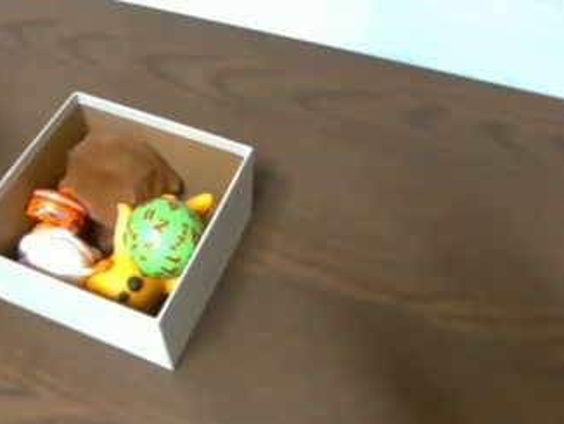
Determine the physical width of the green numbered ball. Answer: approx. 5.2 centimetres
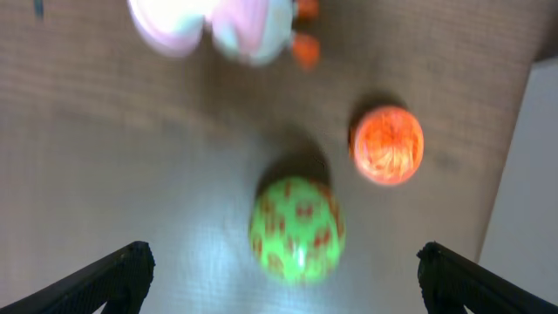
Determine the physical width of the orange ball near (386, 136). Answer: approx. 5.3 centimetres
